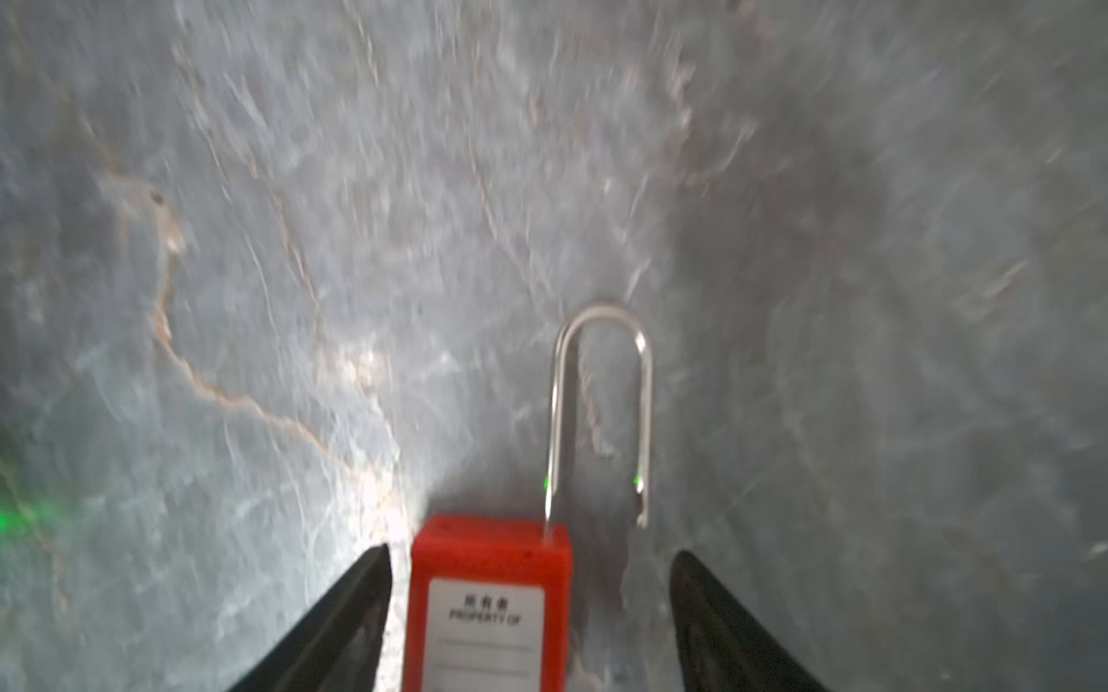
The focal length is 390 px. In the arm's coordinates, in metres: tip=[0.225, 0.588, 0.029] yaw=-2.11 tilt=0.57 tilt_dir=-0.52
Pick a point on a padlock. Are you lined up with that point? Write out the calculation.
Padlock: at (488, 604)
Where the gripper would land: (525, 567)
Error right in the image ≈ -0.009 m
Error up in the image ≈ -0.008 m
Image right, in the arm's axes = (cos(yaw), sin(yaw)) = (cos(-2.11), sin(-2.11)) = (-0.513, -0.858)
Image up, in the arm's axes = (-sin(yaw), cos(yaw)) = (0.858, -0.513)
Move = error right · image right + error up · image up = -0.009 · (-0.513, -0.858) + (-0.008) · (0.858, -0.513) = (-0.002, 0.012) m
Target = tip + move = (0.225, 0.588) + (-0.002, 0.012) = (0.223, 0.600) m
Length of the move = √((-0.002)² + 0.012²) = 0.012 m
Lined up (within 0.02 m)? 0.012 < 0.02, so yes
